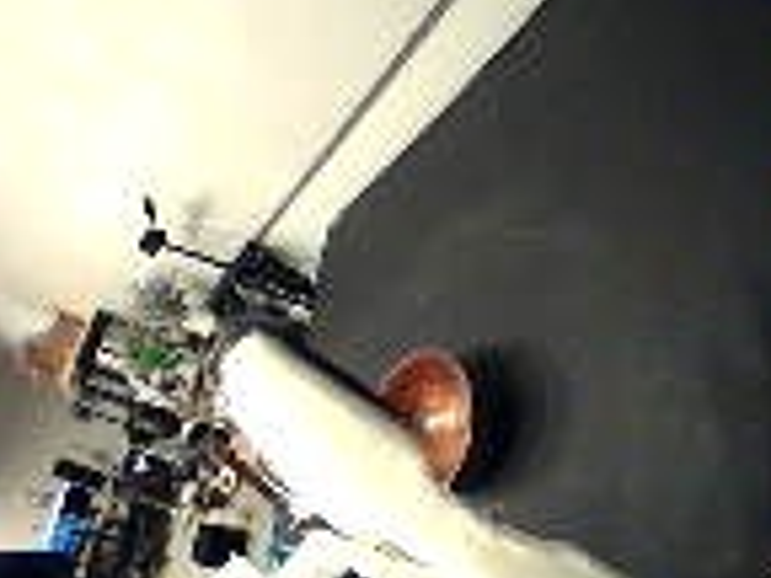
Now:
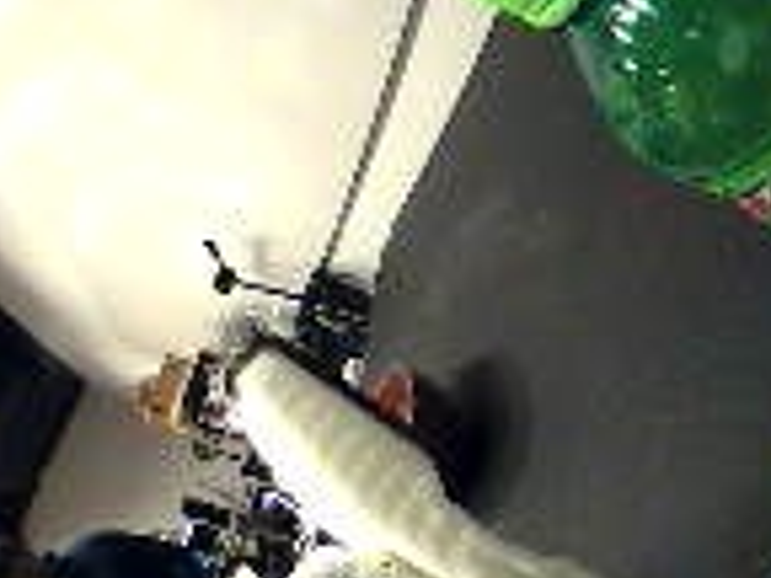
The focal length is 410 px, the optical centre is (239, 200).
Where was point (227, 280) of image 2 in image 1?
[154, 242]
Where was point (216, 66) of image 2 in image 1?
[213, 12]
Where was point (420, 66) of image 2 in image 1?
[418, 68]
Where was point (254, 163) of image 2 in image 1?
[219, 123]
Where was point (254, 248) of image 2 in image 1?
[189, 211]
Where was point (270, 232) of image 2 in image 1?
[208, 197]
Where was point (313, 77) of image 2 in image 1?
[314, 48]
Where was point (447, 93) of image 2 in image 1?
[440, 96]
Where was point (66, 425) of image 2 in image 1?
out of view
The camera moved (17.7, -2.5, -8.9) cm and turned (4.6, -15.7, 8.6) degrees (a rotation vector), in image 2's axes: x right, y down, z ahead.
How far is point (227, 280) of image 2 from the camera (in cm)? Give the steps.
Same point in image 1: (154, 242)
Lens distortion: small
With the camera's turn undone = (154, 242) rotated by (-4.6, 15.7, -8.6) degrees = (277, 279)
Disparity in x = 277 - 227 = 50 px
Pixels from centre = 277 - 239 = 38 px
Depth = (focal length · move right - pixels from centre · move ahead) / disparity = (410 · 17.7 - 38 · (-8.9)) / 50 = (7257 - (-338.2)) / 50 = 7595.2 / 50 = 151.9 cm
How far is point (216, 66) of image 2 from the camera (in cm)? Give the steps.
Same point in image 1: (213, 12)
Lens distortion: too large to triangulate
Depth ≈ 96.3 cm
